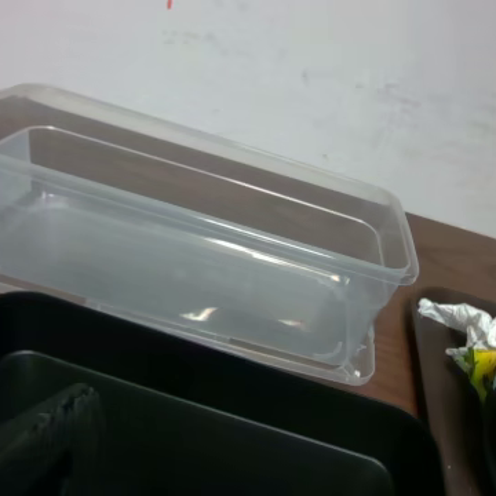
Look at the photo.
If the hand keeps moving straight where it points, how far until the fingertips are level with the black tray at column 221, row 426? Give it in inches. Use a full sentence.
Only counting the approach direction, the black tray at column 221, row 426 is forward of the fingertip plane by 4.8 in.

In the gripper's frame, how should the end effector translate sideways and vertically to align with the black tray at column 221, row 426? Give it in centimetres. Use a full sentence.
The alignment correction needed for the black tray at column 221, row 426 in the gripper's own frame is 4.2 cm to the left and 14.1 cm down.

